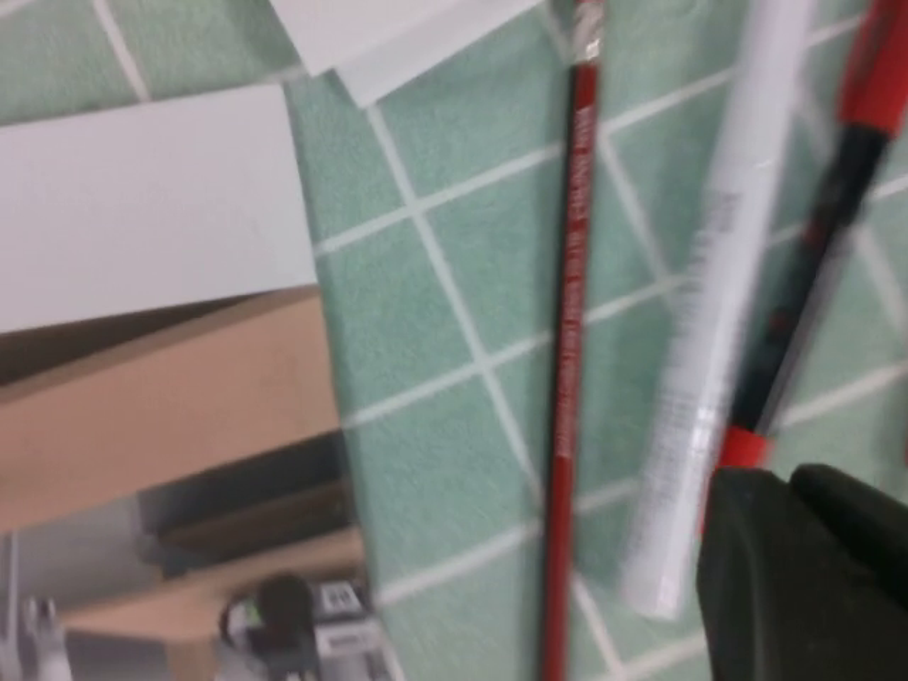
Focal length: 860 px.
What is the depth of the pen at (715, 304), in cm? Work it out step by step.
True span ≈ 1.6 cm
Edge pixels: (679, 296), (748, 312)
Apparent span = √((748 - 679)² + (312 - 296)²) = 71 px
Depth = focal length × true span / apparent span = 860 × 1.6 / 71 = 19.4 cm
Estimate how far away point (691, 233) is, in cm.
19.7
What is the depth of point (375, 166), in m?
0.197
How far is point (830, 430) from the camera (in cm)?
19.7
